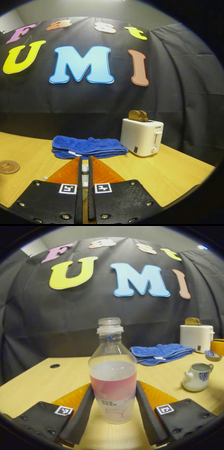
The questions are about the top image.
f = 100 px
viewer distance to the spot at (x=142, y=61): 66.0 cm
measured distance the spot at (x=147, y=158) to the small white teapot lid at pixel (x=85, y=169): 37.9 cm
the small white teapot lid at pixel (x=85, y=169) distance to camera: 9.7 cm
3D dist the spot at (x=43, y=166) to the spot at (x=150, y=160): 41.6 cm
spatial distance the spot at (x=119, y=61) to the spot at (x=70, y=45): 35.8 cm
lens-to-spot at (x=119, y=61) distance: 59.5 cm
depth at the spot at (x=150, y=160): 36.2 cm
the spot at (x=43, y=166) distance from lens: 22.6 cm
